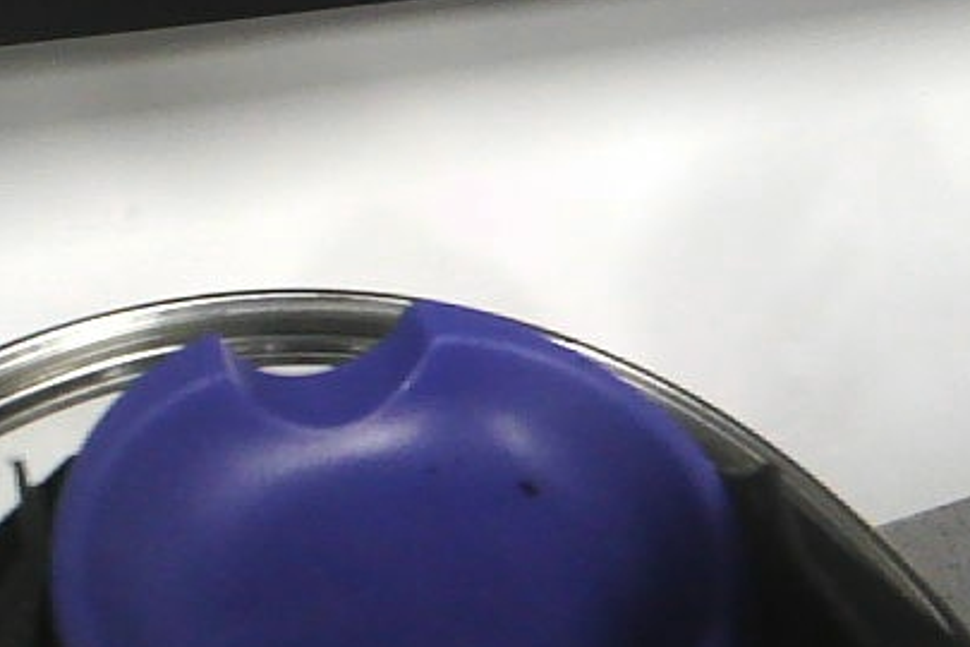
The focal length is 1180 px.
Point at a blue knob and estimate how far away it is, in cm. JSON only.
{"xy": [413, 585], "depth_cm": 9.6}
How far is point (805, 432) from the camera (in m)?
0.511
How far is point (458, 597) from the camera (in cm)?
9.6
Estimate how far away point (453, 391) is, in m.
0.104
